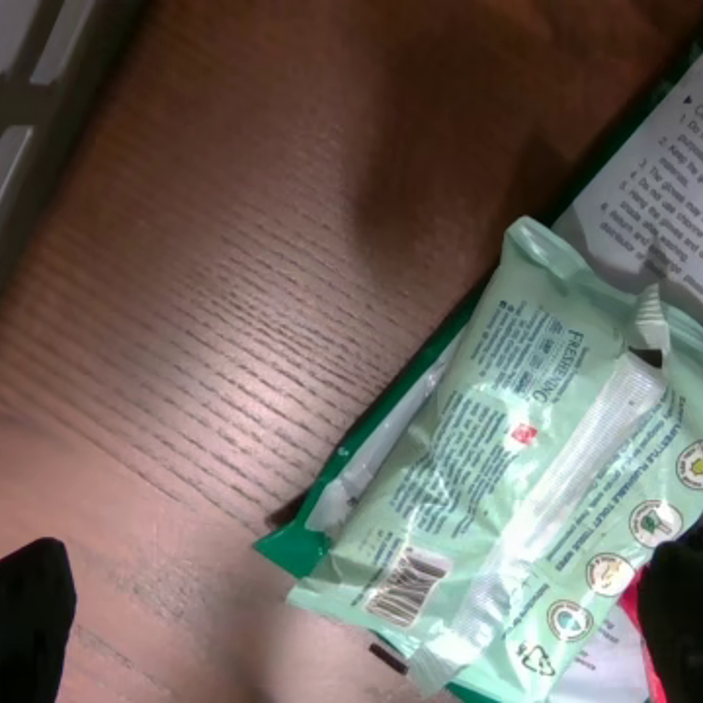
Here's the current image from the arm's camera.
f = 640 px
**Is the pointing axis of your fingers within 1 in of the pale green pack located at column 594, row 413?
[1] Yes
[2] No**
2

**Tell me whether the jaws would still fall short of the pale green pack located at column 594, row 413 once pushed 1.3 in along their axis.
[1] Yes
[2] No**
1

